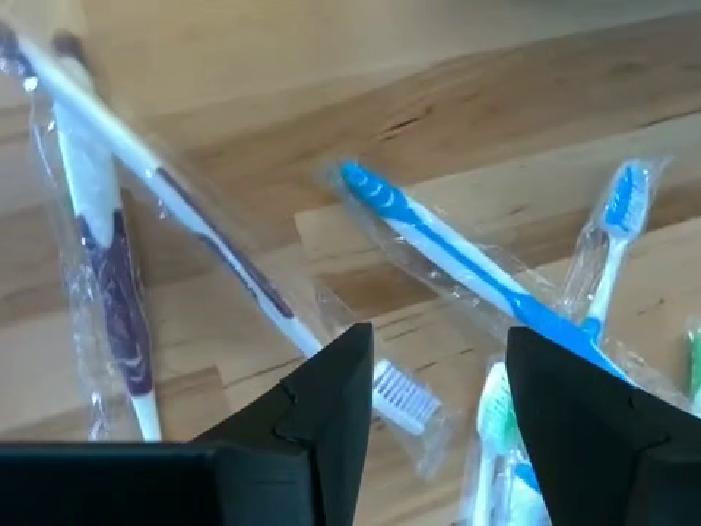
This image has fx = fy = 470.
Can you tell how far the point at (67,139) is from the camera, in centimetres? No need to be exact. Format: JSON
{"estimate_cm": 16}
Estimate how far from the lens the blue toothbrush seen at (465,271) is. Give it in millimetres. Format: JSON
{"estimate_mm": 177}
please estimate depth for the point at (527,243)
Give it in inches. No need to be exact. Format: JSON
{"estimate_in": 7}
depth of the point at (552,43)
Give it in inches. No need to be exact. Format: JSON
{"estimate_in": 7}
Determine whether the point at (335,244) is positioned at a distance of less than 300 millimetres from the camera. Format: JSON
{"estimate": true}
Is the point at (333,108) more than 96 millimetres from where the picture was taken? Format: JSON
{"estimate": true}
